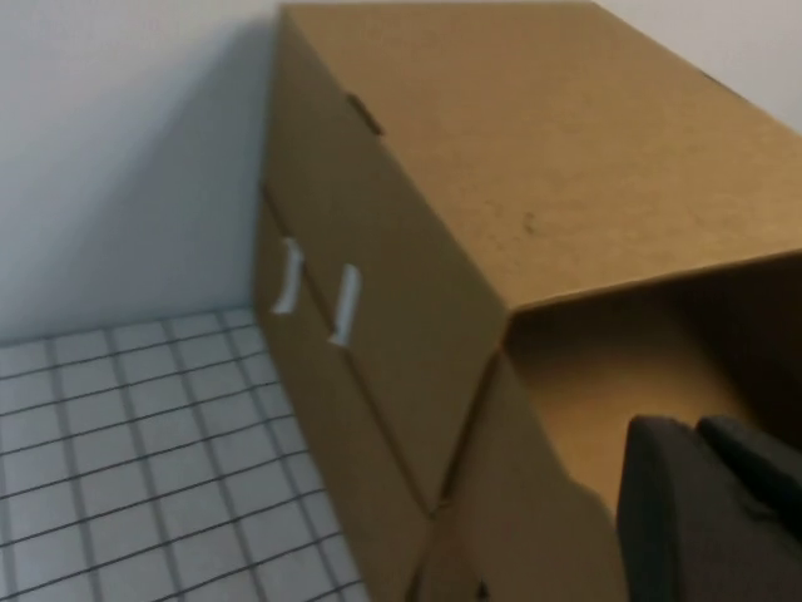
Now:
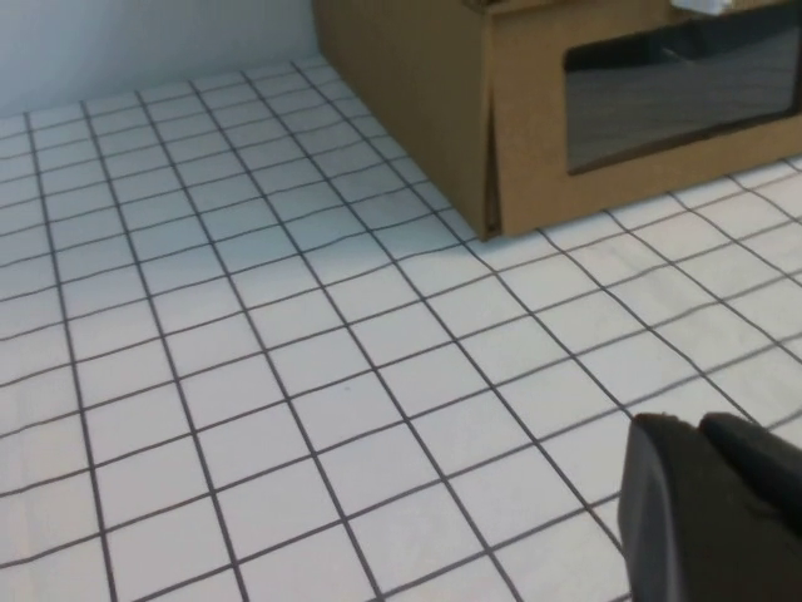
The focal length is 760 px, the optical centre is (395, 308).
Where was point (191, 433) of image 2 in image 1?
out of view
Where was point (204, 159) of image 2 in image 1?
[110, 470]
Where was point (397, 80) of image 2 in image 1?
[318, 432]
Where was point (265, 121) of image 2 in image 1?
[179, 412]
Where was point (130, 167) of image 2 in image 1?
[26, 478]
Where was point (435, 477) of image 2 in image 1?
out of view
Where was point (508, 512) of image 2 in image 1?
out of view
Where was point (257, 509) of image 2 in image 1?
out of view
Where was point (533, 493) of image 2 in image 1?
out of view
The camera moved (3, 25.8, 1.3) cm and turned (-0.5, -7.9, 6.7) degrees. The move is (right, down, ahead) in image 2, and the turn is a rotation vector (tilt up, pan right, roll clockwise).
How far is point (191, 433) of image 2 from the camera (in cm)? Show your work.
Same point in image 1: out of view, so can't triangulate
Depth by eye ≈ 38.5 cm
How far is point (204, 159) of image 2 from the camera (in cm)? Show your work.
Same point in image 1: (110, 470)
Lens distortion: small
Without the rotation = (110, 470) rotated by (0.5, 7.9, -6.7) degrees = (244, 482)
Parallax in y = 482 - 159 = 323 px
Pixels from centre = 482 - 308 = 174 px
Depth = (focal length * move down - pixels from centre * move ahead) / parallax = (760 * 25.8 - 174 * 1.3) / 323 = (19608 - 226.2) / 323 = 19381.8 / 323 = 60.0 cm
